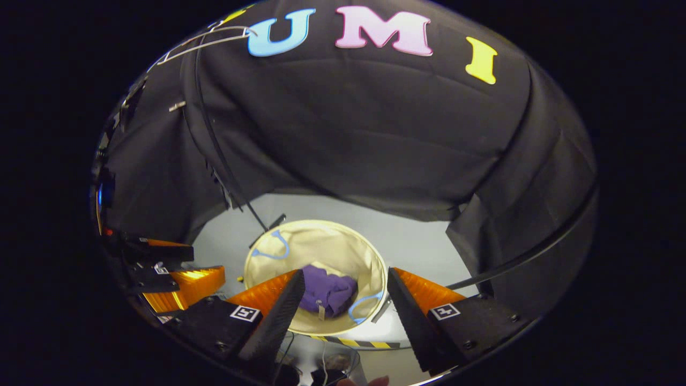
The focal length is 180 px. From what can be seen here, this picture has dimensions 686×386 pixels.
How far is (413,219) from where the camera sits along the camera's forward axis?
102.0 centimetres

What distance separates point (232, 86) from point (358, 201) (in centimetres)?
100.1

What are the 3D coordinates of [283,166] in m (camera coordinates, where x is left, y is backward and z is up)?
(0.346, -0.921, 0.196)

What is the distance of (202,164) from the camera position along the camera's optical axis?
76.5 centimetres

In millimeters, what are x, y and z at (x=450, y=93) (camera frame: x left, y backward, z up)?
(-401, -436, 443)

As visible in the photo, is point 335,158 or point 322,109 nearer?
point 322,109

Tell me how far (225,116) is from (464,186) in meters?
1.381

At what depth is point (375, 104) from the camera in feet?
1.823

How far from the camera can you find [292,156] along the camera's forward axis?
32.98 inches

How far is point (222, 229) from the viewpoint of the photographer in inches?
37.05

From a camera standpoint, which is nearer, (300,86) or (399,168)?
(300,86)

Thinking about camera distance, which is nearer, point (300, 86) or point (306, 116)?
point (300, 86)

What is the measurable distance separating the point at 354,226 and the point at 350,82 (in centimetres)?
82.6

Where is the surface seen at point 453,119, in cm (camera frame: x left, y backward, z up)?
(-44.7, -52.9, 36.0)

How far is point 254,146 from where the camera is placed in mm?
783

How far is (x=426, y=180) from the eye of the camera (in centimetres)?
85.8

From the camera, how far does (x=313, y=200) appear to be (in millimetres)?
1080

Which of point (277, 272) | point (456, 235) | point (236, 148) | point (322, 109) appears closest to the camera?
point (277, 272)

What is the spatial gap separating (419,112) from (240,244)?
1216 mm

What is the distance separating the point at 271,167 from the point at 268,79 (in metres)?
0.556

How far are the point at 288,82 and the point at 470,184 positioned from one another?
1.102 meters

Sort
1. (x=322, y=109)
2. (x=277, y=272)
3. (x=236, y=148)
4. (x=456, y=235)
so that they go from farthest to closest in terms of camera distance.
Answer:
(x=456, y=235), (x=236, y=148), (x=322, y=109), (x=277, y=272)

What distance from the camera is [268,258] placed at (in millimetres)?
424
